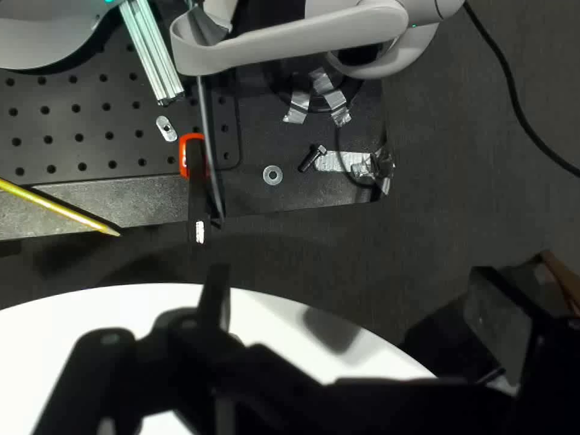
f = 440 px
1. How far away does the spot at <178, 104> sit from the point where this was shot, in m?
About 0.457 m.
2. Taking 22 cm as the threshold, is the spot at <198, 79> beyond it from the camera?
Yes.
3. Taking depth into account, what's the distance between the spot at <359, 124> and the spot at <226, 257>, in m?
About 0.752 m.
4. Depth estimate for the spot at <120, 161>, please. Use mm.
About 447 mm.
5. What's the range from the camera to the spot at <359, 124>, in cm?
About 50.2 cm.
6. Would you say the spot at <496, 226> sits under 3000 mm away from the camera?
Yes.
